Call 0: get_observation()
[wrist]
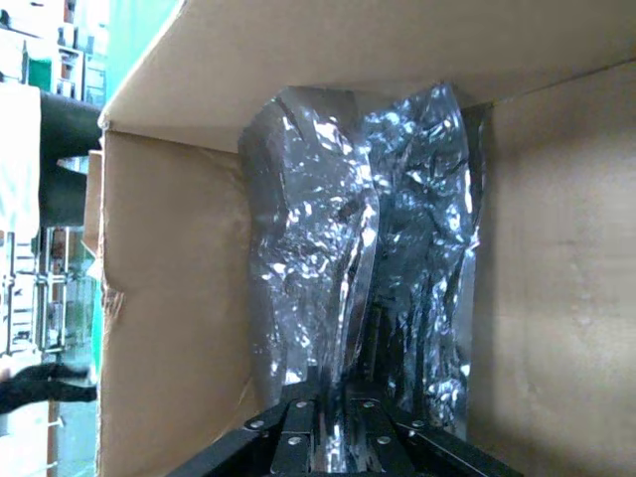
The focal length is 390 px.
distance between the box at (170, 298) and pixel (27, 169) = 958 mm
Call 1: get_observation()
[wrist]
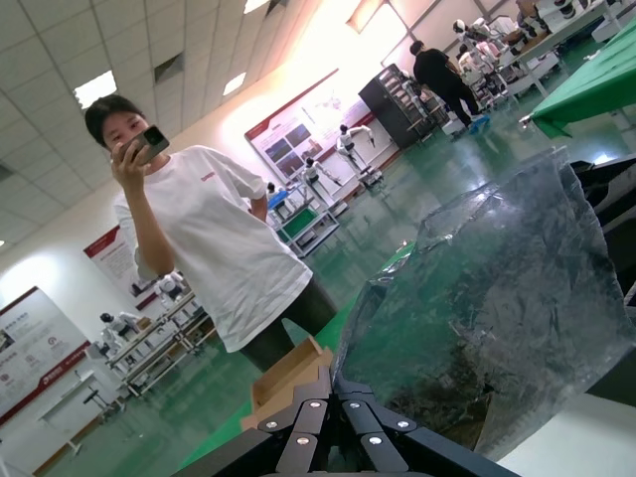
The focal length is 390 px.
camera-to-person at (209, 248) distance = 1277 mm
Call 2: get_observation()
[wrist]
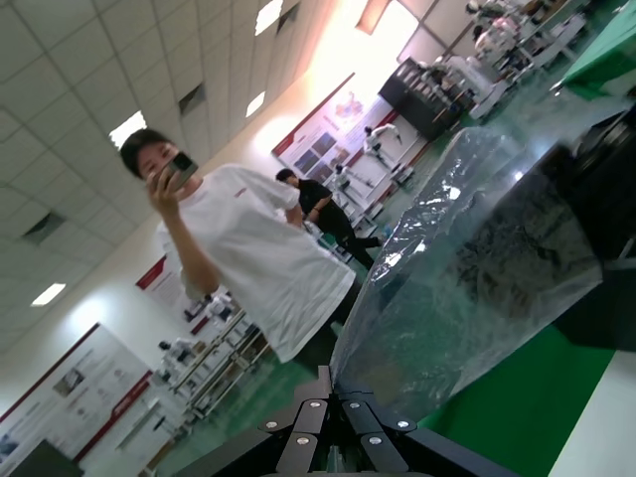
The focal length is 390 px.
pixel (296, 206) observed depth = 1540 mm
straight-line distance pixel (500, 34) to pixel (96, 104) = 5590 mm
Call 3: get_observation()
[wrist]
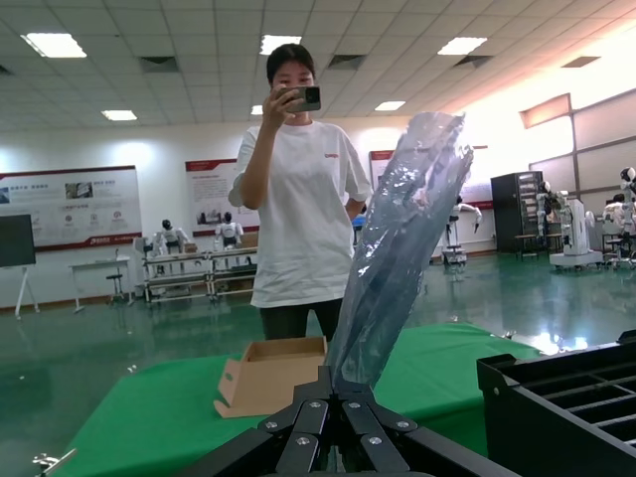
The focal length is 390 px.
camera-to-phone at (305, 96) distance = 1194 mm
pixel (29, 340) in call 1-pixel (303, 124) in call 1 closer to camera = pixel (29, 340) in call 1
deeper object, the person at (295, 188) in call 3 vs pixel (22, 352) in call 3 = pixel (22, 352) in call 3
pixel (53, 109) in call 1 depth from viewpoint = 4791 mm
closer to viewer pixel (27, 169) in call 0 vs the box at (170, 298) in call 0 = the box at (170, 298) in call 0
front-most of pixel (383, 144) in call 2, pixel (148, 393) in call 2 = pixel (148, 393) in call 2
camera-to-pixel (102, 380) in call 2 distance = 7663 mm
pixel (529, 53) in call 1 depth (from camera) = 3975 mm
